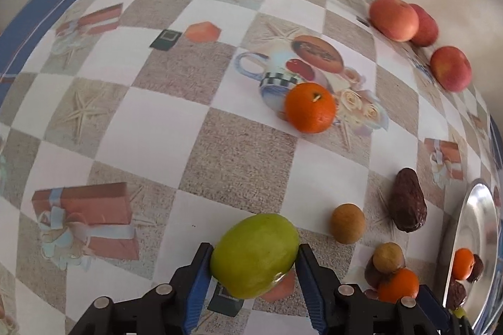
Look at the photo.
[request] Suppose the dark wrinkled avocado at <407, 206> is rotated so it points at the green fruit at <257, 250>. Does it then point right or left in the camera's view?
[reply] Left.
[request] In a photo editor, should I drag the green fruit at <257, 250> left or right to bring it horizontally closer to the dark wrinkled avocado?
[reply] Right.
